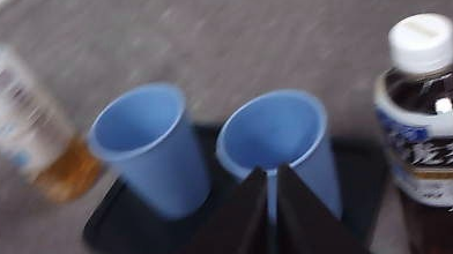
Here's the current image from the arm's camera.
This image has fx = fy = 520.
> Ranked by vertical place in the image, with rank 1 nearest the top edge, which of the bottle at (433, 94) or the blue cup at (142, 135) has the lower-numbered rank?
the bottle
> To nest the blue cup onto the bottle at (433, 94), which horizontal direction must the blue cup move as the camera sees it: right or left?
right
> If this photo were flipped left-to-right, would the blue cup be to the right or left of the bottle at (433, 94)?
right
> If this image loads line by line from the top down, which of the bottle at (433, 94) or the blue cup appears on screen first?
the bottle
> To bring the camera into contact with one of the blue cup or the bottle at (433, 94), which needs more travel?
the blue cup
